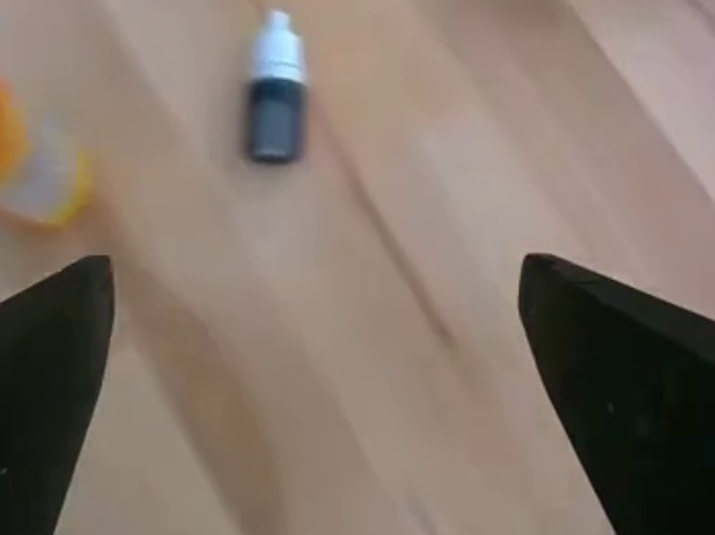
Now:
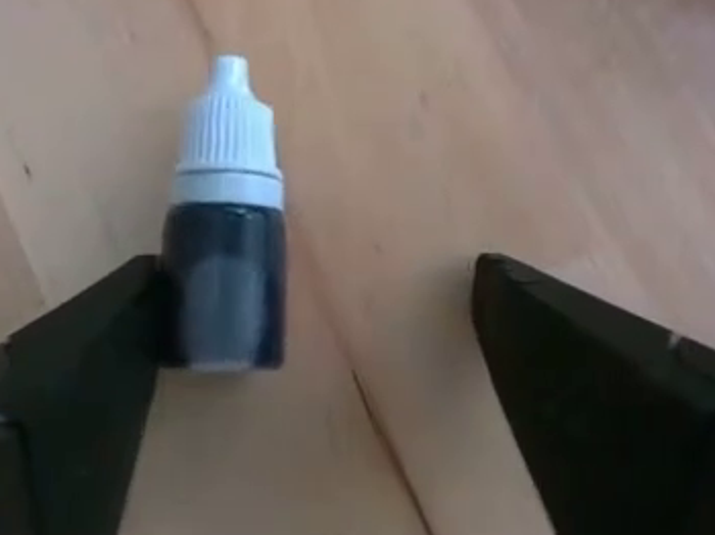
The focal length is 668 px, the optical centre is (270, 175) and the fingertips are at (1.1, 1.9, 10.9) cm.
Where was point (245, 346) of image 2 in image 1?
[283, 144]
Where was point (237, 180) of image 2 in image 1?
[281, 69]
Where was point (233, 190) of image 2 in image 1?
[279, 73]
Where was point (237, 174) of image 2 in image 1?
[282, 66]
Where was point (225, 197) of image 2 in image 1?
[274, 75]
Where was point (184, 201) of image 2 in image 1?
[252, 78]
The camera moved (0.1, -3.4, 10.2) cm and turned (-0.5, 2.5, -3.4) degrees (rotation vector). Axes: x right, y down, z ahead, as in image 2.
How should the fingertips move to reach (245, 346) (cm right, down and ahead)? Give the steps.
Same point in image 1: (283, 144)
Lens distortion: small
With the camera's turn undone = (283, 144) rotated by (0.5, -2.5, 3.4) degrees = (256, 138)
Parallax in y = 138 − 346 = -208 px
Pixels from centre = 138 − 175 = -37 px
Depth = (focal length × move down − pixels from centre × move ahead) / parallax = (668 × (-3.4) − (-37) × 10.2) / (-208) = (-2271.2 − (-377.4)) / (-208) = -1893.8 / (-208) = 9.1 cm
Right of the camera = (x − centre x) × depth / focal length = (245 − 270) × 9.1 / 668 = -0.3 cm
Down from the camera = (y − centre y) × depth / focal length = (346 − 175) × 9.1 / 668 = 2.3 cm
Offset = (right, down, depth) − fingertips = (-0.3, 2.3, 9.1) − (1.1, 1.9, 10.9) = (-1.4, 0.4, -1.8) cm
Between the fingers? yes
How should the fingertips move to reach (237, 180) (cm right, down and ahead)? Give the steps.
Same point in image 1: (281, 69)
Lens distortion: small
With the camera's turn undone = (281, 69) rotated by (0.5, -2.5, 3.4) degrees = (258, 63)
Parallax in y = 63 − 180 = -117 px
Pixels from centre = 63 − 175 = -112 px
Depth = (focal length × move down − pixels from centre × move ahead) / parallax = (668 × (-3.4) − (-112) × 10.2) / (-117) = (-2271.2 − (-1142.4)) / (-117) = -1128.8 / (-117) = 9.6 cm
Right of the camera = (x − centre x) × depth / focal length = (237 − 270) × 9.6 / 668 = -0.5 cm
Down from the camera = (y − centre y) × depth / focal length = (180 − 175) × 9.6 / 668 = 0.1 cm
Offset = (right, down, depth) − fingertips = (-0.5, 0.1, 9.6) − (1.1, 1.9, 10.9) = (-1.6, -1.8, -1.3) cm
Between the fingers? no
